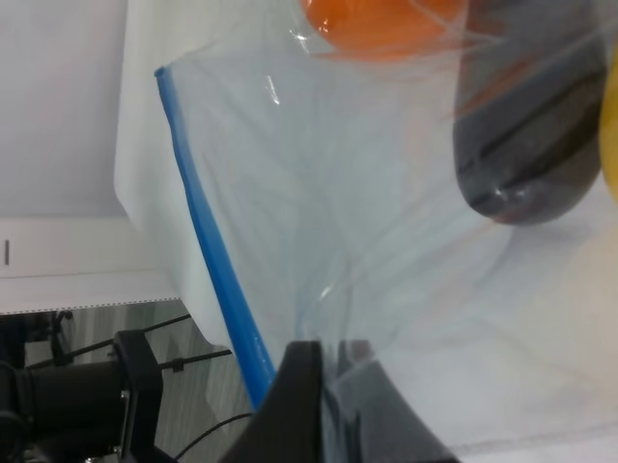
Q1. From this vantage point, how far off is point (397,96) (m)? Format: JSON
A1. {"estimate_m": 0.341}

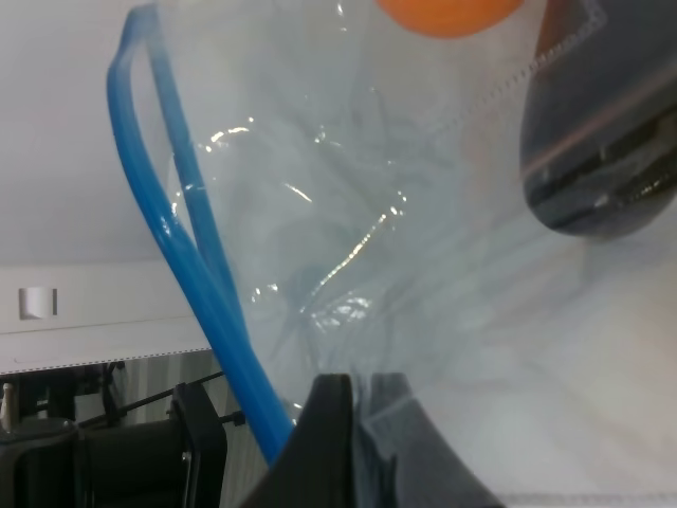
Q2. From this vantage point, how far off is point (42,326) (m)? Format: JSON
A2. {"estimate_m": 1.544}

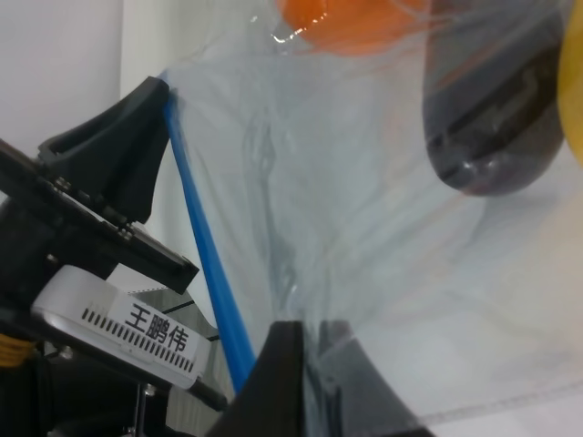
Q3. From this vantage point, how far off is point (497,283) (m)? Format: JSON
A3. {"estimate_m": 0.248}

